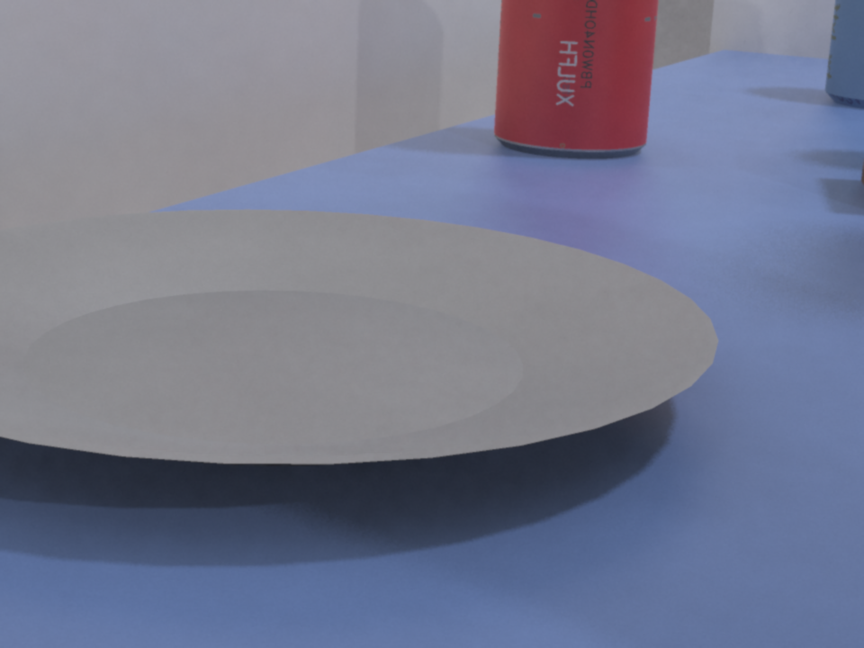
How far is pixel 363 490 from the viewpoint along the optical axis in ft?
1.019

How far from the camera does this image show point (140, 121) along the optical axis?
67.7cm

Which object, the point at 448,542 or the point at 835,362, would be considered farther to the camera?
the point at 835,362

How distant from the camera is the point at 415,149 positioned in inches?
27.83

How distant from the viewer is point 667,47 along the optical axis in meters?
3.424

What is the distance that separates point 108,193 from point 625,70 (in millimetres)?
241

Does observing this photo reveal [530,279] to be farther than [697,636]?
Yes

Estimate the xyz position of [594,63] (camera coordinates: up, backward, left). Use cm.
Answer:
(11.9, -68.7, -7.4)

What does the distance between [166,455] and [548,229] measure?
11.77 inches

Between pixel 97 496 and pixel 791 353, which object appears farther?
pixel 791 353

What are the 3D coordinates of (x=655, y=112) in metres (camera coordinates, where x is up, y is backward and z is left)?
(0.120, -0.860, -0.128)

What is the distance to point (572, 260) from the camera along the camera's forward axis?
44.0 cm

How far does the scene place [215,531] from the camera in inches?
11.35

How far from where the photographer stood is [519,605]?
264 mm

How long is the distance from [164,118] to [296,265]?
0.869 feet

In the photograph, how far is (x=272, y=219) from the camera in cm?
47.5

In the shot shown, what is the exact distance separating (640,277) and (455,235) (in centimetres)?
7.0

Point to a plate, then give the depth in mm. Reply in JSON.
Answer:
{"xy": [324, 337], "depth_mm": 399}
